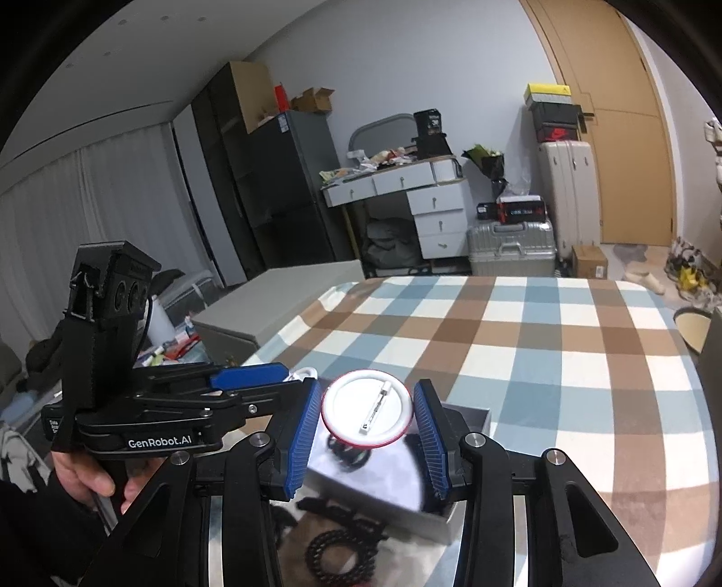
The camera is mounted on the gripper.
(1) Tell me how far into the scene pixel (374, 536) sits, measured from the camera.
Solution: 16.6 cm
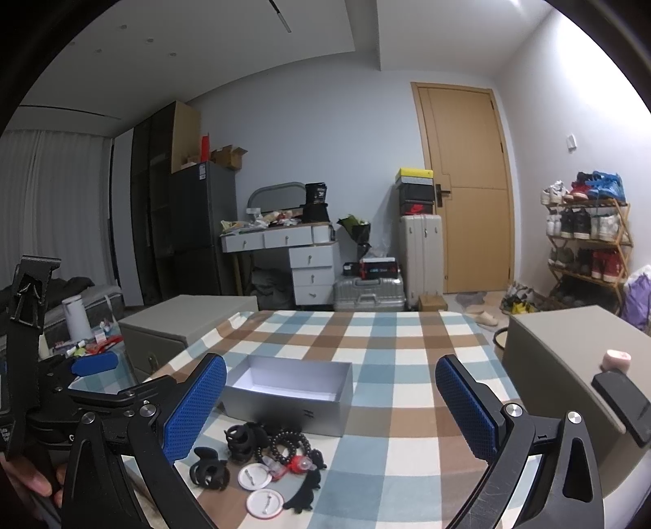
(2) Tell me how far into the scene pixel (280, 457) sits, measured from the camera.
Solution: 23.7 cm
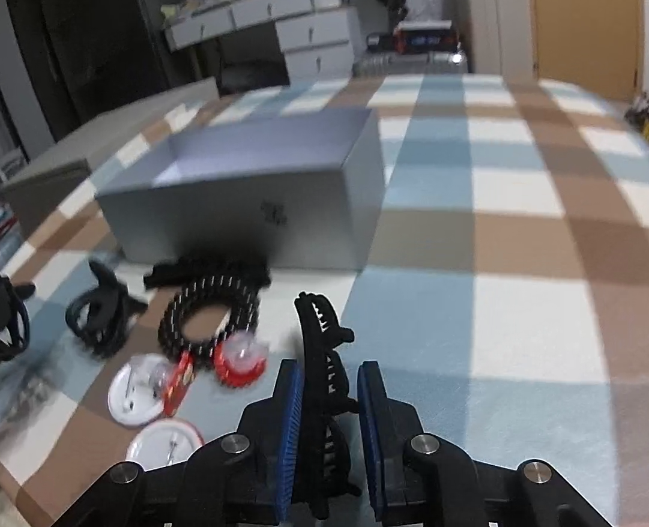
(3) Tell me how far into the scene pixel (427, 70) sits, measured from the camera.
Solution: 127.9 cm
